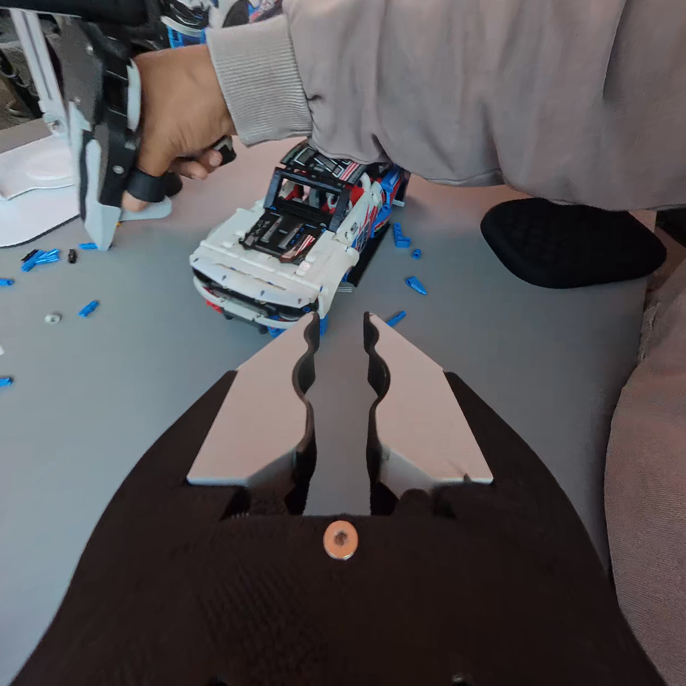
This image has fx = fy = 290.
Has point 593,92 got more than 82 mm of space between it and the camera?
Yes.
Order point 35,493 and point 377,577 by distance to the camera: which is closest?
Point 377,577.
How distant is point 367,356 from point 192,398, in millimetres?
135 mm.
